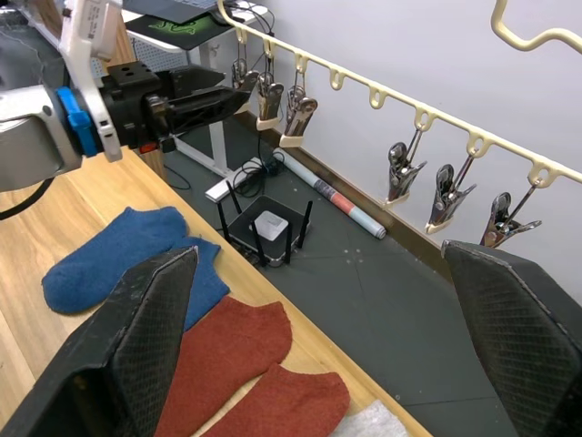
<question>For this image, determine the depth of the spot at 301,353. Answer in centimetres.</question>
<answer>36.3cm</answer>
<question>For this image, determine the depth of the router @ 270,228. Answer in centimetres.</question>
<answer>118.7cm</answer>
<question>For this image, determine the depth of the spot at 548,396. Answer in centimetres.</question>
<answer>6.4cm</answer>
